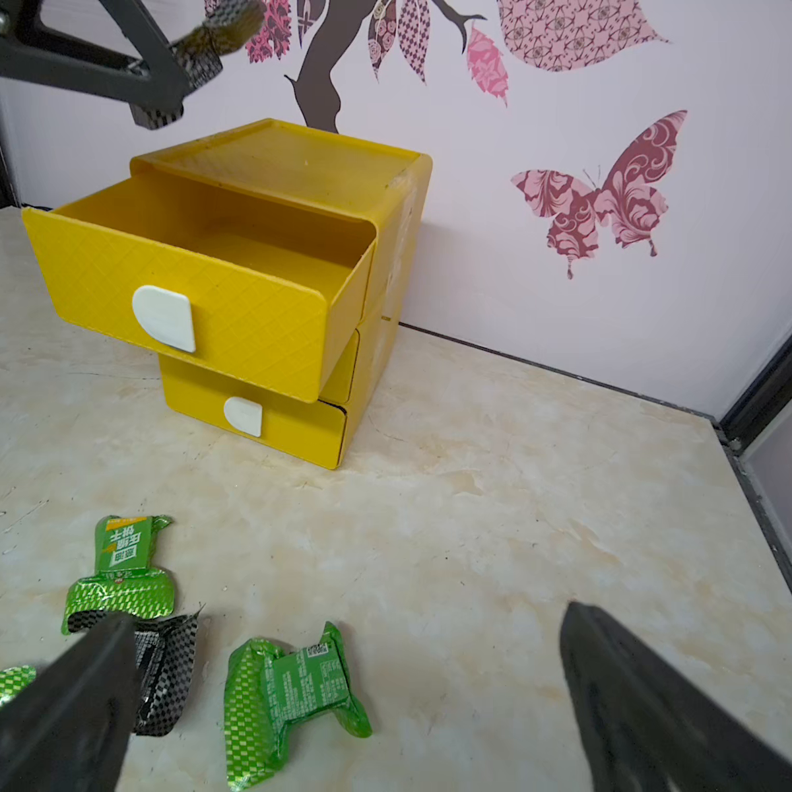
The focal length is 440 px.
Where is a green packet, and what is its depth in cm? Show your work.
Position in the image: (282, 688)
Edge pixels: (224, 722), (349, 681)
Apparent size = sqrt((349 - 224)^2 + (722 - 681)^2) = 132 px
Real size: about 7.6 cm
Distance = focal length * real size / apparent size = 440 * 7.6 / 132 = 25.3 cm
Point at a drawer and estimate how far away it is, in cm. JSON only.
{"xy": [211, 273], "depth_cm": 22.9}
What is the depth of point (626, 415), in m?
0.55
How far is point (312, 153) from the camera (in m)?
0.40
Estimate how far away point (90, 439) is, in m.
0.41
